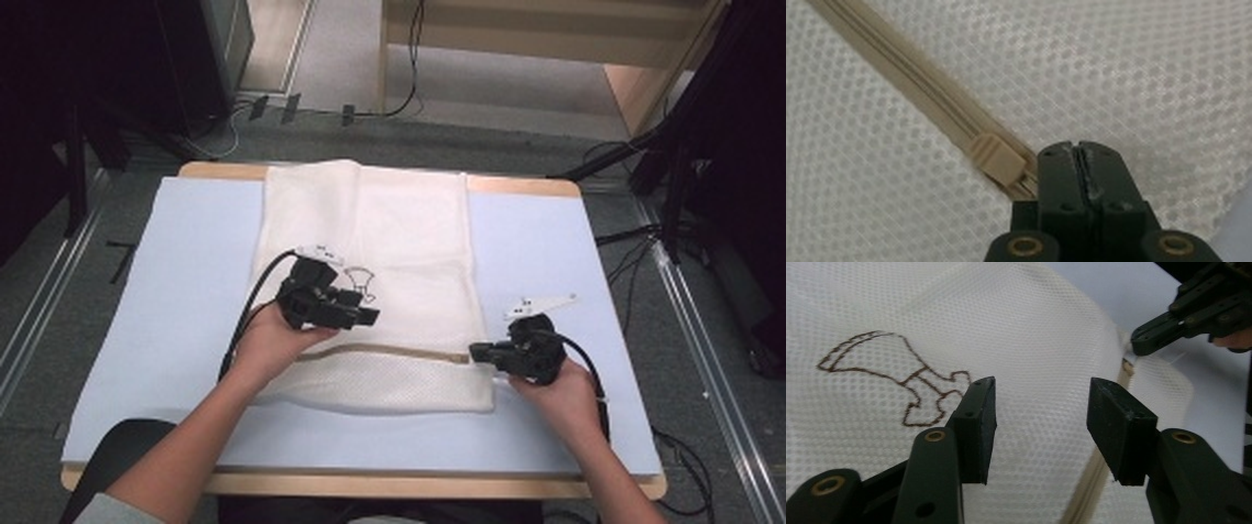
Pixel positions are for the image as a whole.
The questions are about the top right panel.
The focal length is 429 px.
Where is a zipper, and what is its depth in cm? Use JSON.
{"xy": [871, 48], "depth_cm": 13.9}
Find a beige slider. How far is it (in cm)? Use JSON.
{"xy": [997, 158], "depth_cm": 10.9}
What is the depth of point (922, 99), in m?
0.125
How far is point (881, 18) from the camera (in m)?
0.144
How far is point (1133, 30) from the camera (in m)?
0.118
